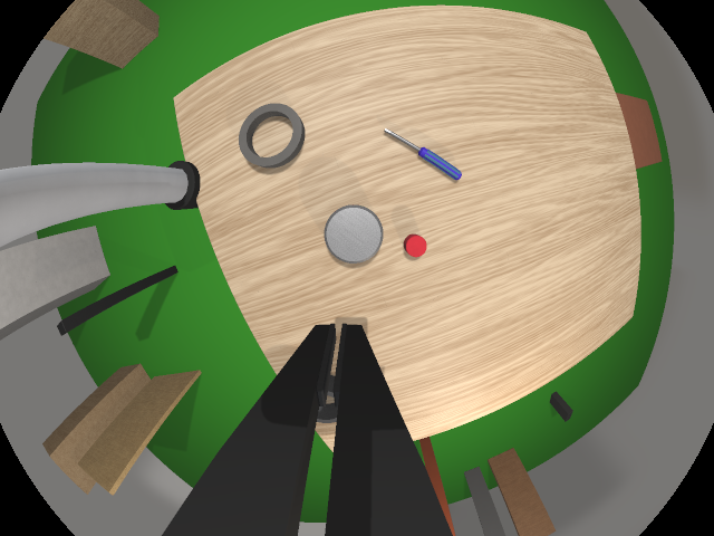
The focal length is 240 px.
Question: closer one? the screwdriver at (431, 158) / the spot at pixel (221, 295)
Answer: From the camera's viewpoint, the closer of the screwdriver at (431, 158) and the spot at pixel (221, 295) is the screwdriver at (431, 158).

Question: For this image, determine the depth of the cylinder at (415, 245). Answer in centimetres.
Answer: The cylinder at (415, 245) sits 35 centimetres from the camera.

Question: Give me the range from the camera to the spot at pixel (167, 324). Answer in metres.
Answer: In this image, the depth of the spot at pixel (167, 324) is roughly 1.46 metres.

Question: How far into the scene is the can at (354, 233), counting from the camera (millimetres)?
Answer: The can at (354, 233) appears at a camera distance of 338 millimetres.

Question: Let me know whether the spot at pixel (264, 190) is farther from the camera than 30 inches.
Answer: Nope.

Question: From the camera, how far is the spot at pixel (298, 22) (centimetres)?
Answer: Measured from the camera, the spot at pixel (298, 22) is 93 centimetres away.

